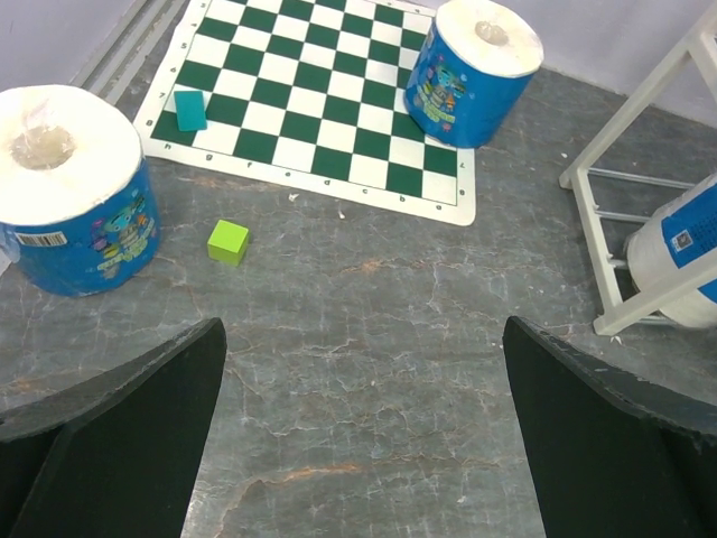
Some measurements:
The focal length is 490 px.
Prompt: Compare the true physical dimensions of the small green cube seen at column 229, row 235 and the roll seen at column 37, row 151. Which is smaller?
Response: small green cube

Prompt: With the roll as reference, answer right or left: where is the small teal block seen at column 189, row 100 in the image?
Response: right

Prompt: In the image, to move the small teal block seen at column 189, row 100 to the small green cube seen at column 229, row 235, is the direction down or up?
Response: down

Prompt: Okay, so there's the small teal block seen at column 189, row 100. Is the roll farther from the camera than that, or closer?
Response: closer

